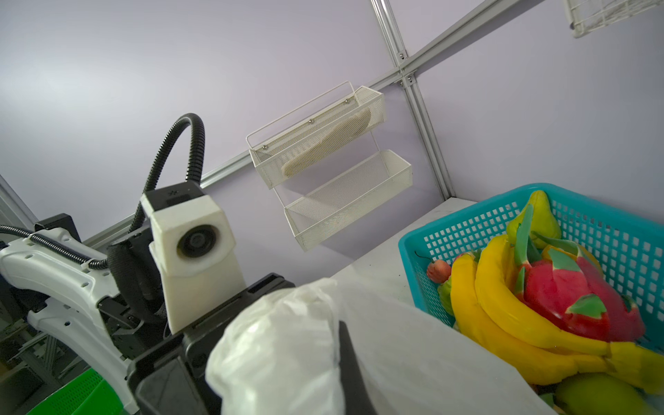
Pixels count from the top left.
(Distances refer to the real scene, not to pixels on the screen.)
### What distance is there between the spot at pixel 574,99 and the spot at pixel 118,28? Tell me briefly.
Best guess: 91.7 centimetres.

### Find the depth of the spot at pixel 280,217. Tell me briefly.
67.1 centimetres or so.

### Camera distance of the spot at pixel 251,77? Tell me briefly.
Looks like 60.5 centimetres.

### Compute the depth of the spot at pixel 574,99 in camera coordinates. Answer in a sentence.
It's about 36.5 centimetres away.

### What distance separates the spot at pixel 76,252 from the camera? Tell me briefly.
Maybe 30.2 centimetres.

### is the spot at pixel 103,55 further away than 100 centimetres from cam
no

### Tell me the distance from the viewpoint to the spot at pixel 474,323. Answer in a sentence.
Its depth is about 26.1 centimetres.

